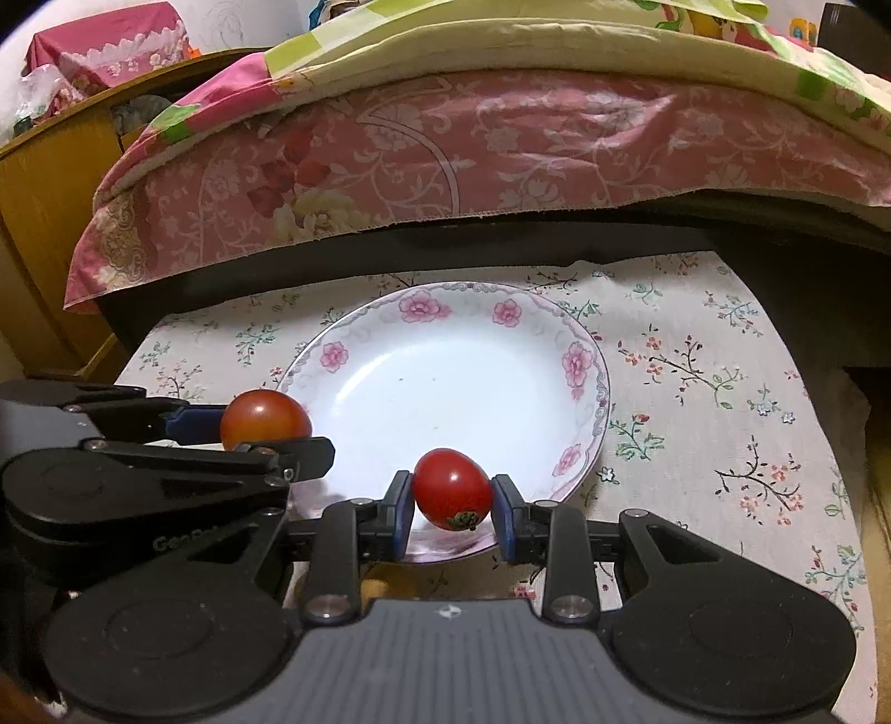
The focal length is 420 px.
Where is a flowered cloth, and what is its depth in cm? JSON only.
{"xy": [716, 441], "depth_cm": 18.7}
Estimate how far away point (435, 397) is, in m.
0.237
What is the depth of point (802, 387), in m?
0.192
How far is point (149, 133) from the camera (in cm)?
26.3
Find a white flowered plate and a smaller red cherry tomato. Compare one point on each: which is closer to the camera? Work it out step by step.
White flowered plate: at (490, 373), depth ≈ 23.9 cm
Smaller red cherry tomato: at (453, 493), depth ≈ 12.9 cm
Comparison: 12.9 < 23.9
Closer to the camera: smaller red cherry tomato
